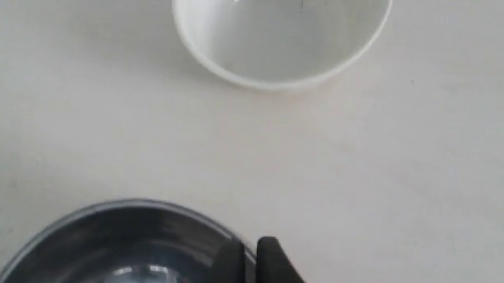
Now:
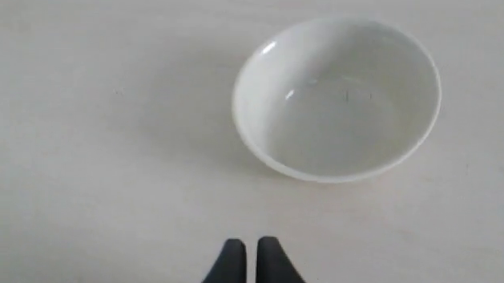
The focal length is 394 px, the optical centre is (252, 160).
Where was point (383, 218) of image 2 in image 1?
[323, 128]
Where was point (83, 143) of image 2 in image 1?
[12, 41]
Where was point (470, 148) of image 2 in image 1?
[416, 60]
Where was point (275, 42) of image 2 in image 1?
out of view
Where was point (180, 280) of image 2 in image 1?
[117, 186]
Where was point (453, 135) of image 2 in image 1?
[402, 46]
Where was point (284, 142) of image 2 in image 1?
[231, 48]
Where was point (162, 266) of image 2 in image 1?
[98, 171]
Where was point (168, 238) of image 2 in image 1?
[105, 144]
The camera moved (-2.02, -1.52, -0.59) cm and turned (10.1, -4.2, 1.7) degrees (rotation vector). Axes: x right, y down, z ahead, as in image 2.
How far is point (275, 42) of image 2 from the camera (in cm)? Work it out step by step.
In image 1: out of view, so can't triangulate
Depth by eye ≈ 28.4 cm
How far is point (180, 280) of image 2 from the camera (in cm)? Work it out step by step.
In image 1: (117, 186)
Lens distortion: small
Without the rotation = (117, 186) rotated by (-10.1, 4.2, -1.7) degrees = (147, 260)
Disparity in x = 147 - 180 = -33 px
Pixels from centre = 147 - 252 = -105 px
Depth = (focal length · move right - pixels from centre · move ahead) / disparity = (394 · (-2.02) - (-105) · (-0.59)) / (-33) = (-795.88 - 61.95) / (-33) = -857.83 / (-33) = 26.0 cm
